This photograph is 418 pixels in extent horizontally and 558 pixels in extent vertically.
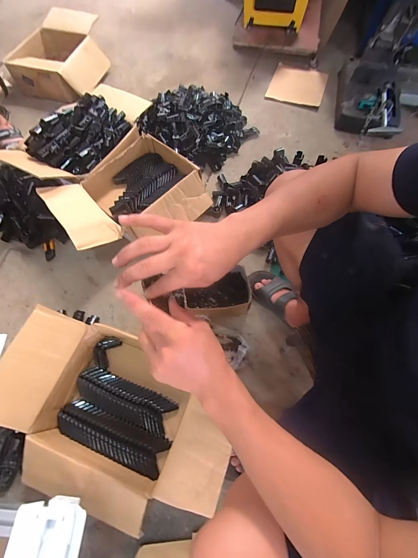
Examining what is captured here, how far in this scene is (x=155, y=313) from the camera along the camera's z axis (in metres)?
0.301

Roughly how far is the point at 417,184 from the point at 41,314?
0.784 meters

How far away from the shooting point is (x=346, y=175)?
15.29 inches

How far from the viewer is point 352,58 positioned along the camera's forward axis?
135.0 centimetres

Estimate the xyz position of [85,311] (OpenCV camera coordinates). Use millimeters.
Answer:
(-395, 103, 824)

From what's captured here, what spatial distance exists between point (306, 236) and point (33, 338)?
671mm

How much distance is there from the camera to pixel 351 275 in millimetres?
496

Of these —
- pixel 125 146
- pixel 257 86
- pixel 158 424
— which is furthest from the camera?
pixel 257 86

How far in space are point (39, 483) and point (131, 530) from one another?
0.759 feet

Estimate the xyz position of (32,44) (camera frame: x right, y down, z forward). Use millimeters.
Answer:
(-902, -1198, 1321)

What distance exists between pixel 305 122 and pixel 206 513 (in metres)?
1.480

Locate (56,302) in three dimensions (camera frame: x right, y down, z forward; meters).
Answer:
(-0.500, 0.078, 0.848)

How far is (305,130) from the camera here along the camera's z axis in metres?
1.198

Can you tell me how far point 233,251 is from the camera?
0.340 meters

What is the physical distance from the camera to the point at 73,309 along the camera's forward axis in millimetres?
835

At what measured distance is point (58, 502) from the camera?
1.622 ft

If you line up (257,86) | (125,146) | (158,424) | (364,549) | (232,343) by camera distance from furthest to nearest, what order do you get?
(257,86), (125,146), (232,343), (158,424), (364,549)

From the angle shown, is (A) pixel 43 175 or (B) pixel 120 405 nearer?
(B) pixel 120 405

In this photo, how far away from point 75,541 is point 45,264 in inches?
29.59

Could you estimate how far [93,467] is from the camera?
1.853 feet

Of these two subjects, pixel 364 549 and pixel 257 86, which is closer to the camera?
pixel 364 549

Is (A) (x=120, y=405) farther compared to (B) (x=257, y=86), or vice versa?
(B) (x=257, y=86)

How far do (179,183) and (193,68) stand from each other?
3.075 ft
